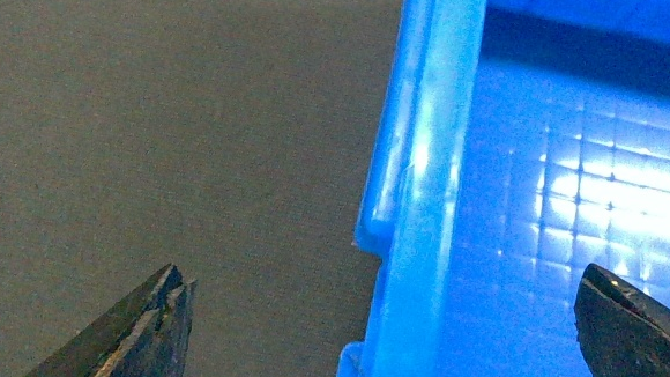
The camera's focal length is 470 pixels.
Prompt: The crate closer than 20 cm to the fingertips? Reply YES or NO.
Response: NO

